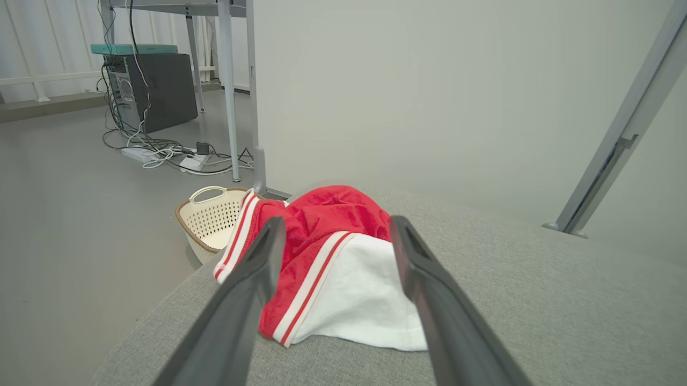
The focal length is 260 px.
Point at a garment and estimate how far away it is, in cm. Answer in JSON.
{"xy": [340, 299], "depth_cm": 21.2}
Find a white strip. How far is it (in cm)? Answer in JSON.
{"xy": [308, 282], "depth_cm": 21.5}
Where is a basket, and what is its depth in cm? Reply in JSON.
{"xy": [206, 216], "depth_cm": 81.9}
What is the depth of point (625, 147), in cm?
57.4
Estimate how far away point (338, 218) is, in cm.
25.3
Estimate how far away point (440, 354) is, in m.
0.062
